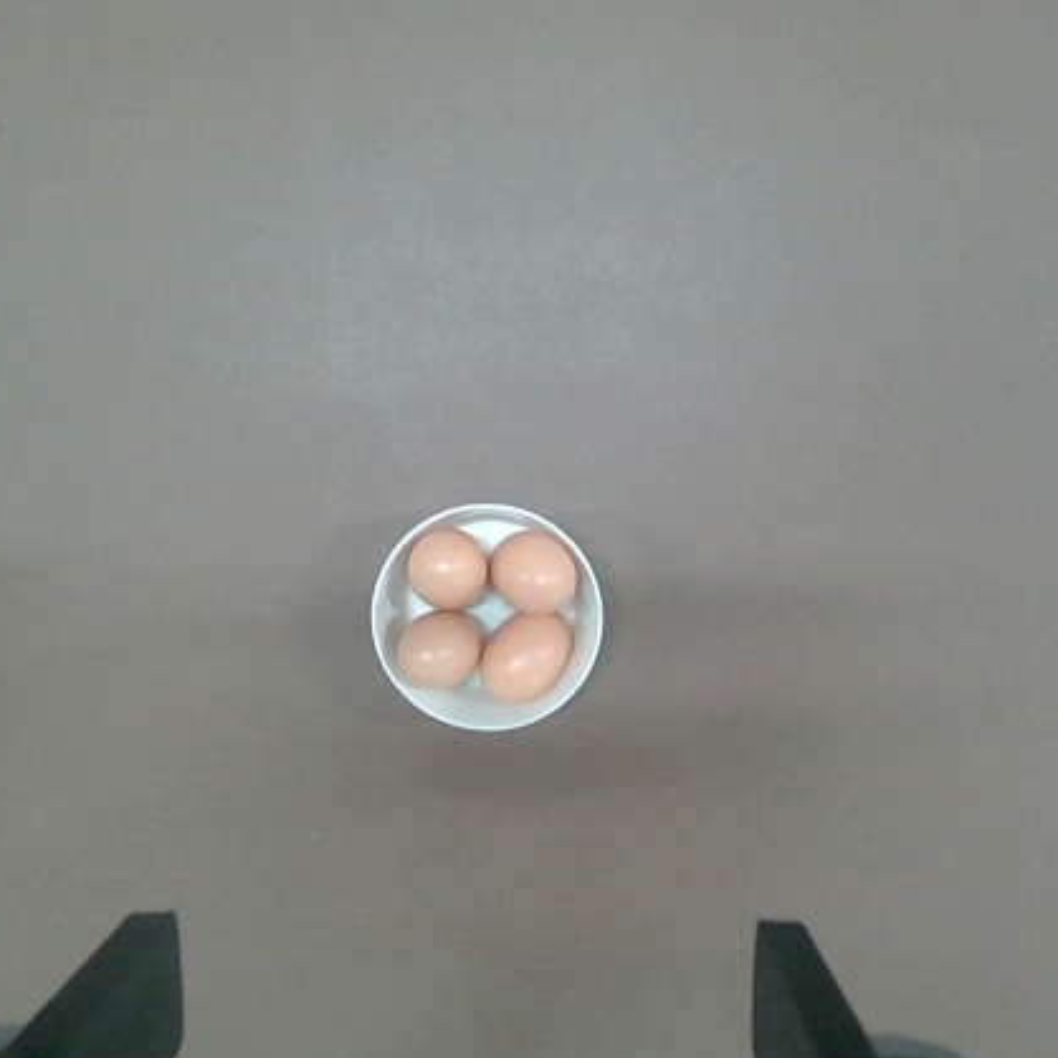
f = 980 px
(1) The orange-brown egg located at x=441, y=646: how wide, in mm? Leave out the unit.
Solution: 43
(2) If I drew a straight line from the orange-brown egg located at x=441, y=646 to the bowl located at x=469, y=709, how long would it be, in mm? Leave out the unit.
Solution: 41
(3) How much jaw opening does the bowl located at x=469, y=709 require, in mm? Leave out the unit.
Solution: 120
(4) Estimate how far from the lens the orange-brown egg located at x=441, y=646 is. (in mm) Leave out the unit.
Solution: 503
